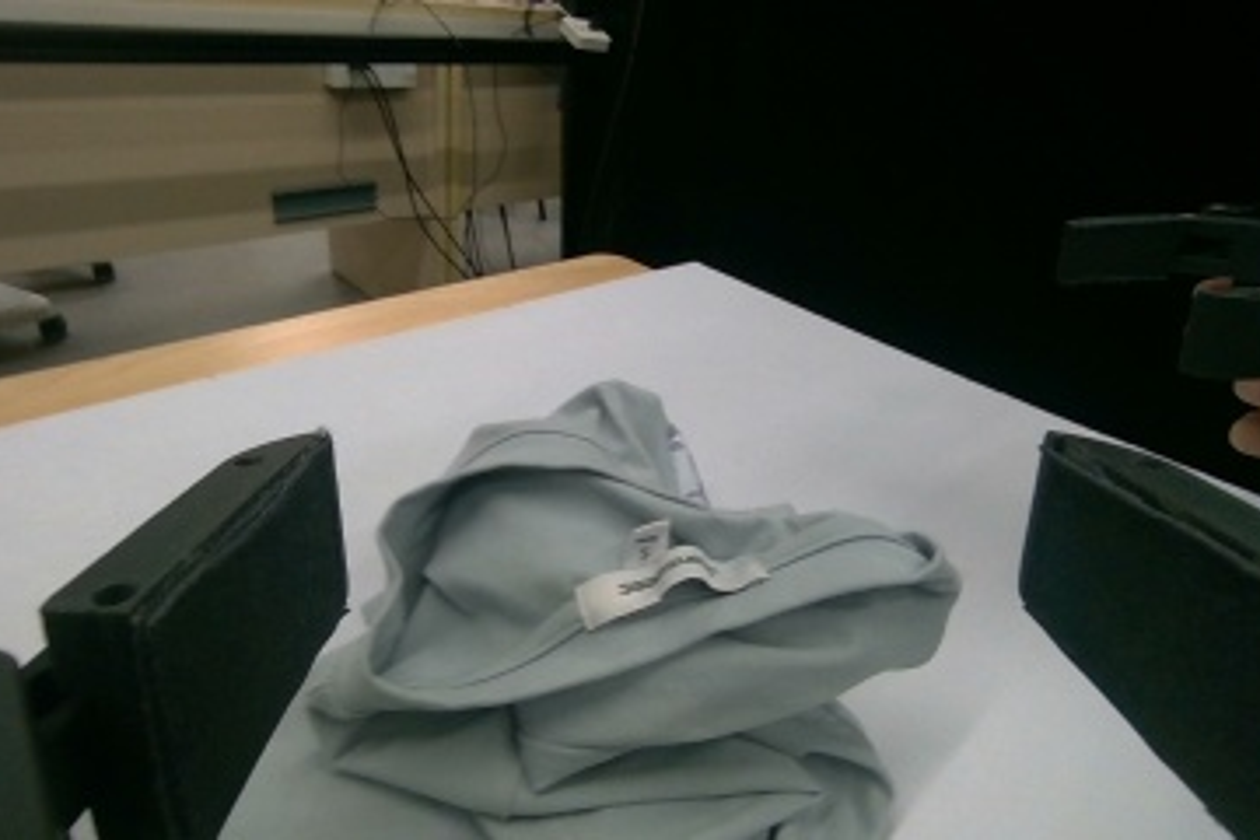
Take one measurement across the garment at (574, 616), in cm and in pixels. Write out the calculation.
Real size ~ 15.7 cm
Opposite edges: (379, 533), (868, 742)
Size in pixels = sqrt((868 - 379)**2 + (742 - 533)**2) = 532 px
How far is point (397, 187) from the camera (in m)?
1.528
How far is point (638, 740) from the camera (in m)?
0.195
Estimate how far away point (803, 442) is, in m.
0.414
